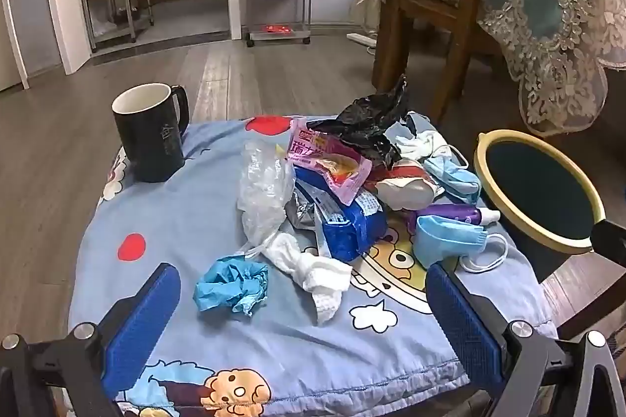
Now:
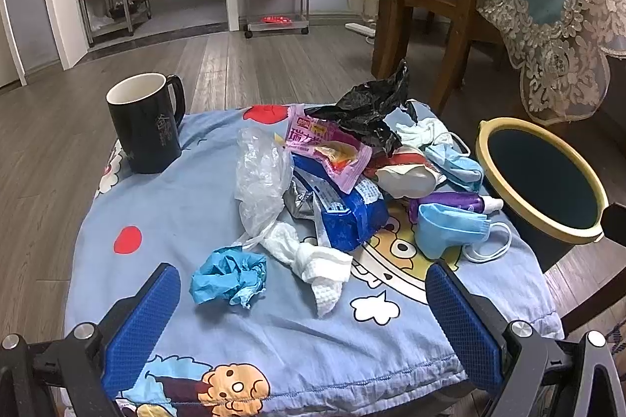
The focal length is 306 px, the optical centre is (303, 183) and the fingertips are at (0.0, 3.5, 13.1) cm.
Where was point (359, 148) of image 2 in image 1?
[359, 161]
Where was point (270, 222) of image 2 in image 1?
[272, 232]
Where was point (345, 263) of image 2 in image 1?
[344, 273]
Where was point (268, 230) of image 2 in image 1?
[270, 239]
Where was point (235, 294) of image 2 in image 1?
[238, 302]
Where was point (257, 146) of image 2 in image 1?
[261, 158]
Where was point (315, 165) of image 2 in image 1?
[317, 177]
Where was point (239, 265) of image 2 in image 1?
[242, 274]
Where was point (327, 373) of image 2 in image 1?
[326, 378]
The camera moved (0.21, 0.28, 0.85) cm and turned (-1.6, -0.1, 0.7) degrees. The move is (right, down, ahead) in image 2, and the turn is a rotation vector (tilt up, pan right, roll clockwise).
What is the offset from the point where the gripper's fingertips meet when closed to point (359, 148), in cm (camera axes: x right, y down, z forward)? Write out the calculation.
In image 1: (359, 161)
Lens distortion: small
Corrected for the turn = (359, 161) rotated by (1.6, 0.1, -0.7) degrees = (359, 152)
Shift in y = 152 - 148 = 4 px, too small to triangulate
Estimated depth ≈ 28.4 cm
Right of the camera ≈ 5.3 cm
Down from the camera ≈ -3.4 cm
From the fingertips = (right, down, depth) - fingertips = (5.3, -3.4, 28.4) - (0.0, 3.5, 13.1) = (5.3, -6.9, 15.3) cm
If I closed now, would that point be between the fingertips? no
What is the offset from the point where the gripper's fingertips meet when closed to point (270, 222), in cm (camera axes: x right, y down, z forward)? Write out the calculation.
In image 1: (272, 232)
Lens distortion: small
Corrected for the turn = (272, 232) rotated by (1.6, 0.1, -0.7) degrees = (273, 224)
Shift in x = 273 - 270 = 3 px, too small to triangulate
Estimated depth ≈ 29.9 cm
Right of the camera = (x - centre x) · depth / focal length = (270 - 303) · 29.9 / 306 = -3.2 cm
Down from the camera = (y - centre y) · depth / focal length = (222 - 183) · 29.9 / 306 = 3.8 cm
From the fingertips = (right, down, depth) - fingertips = (-3.2, 3.8, 29.9) - (0.0, 3.5, 13.1) = (-3.2, 0.3, 16.8) cm
If I closed now, would that point be between the fingertips? no
